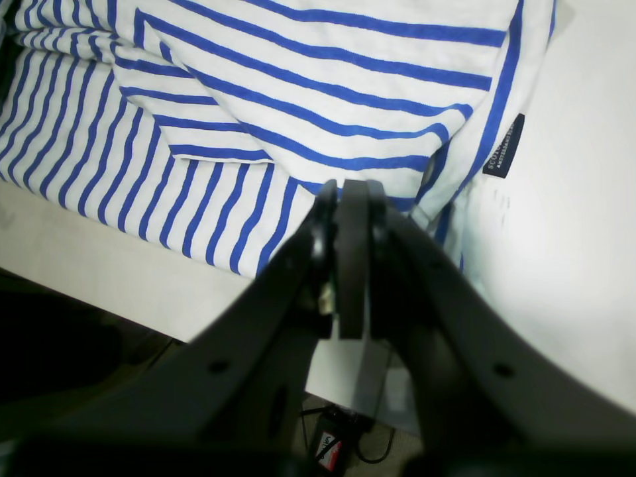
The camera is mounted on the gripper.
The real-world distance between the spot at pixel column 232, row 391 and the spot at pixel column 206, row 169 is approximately 0.202 metres.
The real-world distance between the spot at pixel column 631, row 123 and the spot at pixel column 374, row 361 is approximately 0.169 metres.
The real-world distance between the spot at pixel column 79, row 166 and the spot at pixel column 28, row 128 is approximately 0.070 metres.
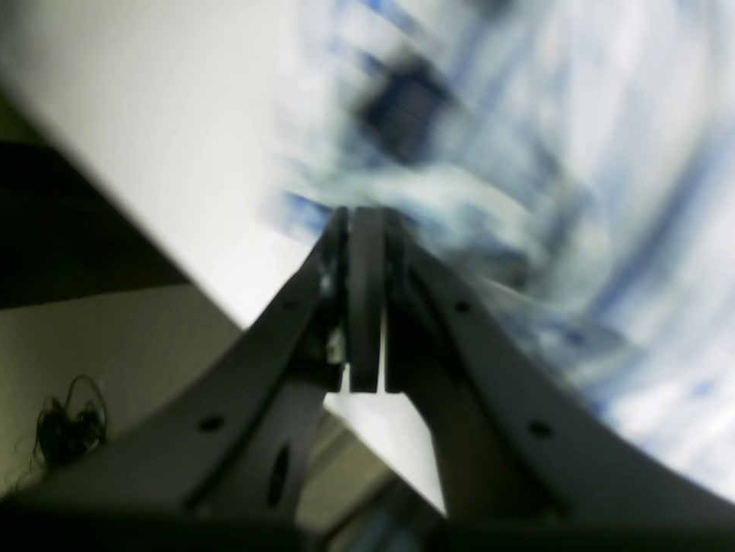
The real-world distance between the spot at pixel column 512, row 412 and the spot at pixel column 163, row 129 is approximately 0.310 metres.
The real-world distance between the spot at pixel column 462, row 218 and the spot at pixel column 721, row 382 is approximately 0.120 metres.
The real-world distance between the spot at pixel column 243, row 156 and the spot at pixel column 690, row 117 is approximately 0.225 metres.
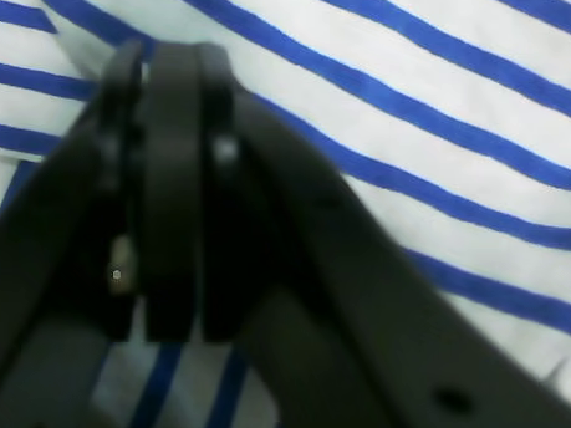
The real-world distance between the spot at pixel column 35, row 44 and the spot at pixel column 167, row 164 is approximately 0.101 metres.
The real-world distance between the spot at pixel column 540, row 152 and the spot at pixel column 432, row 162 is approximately 0.027 metres.
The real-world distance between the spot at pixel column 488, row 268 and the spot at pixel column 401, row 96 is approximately 0.049 metres.
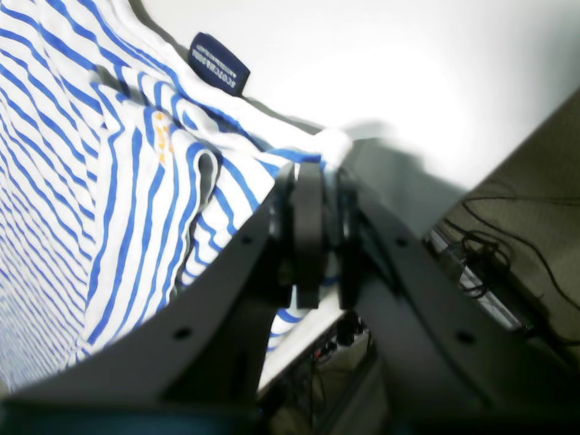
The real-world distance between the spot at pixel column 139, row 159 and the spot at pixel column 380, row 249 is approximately 0.145 metres.
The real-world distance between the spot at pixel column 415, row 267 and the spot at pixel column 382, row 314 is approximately 0.014 metres.
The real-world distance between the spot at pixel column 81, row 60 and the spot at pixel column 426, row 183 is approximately 0.213 metres.
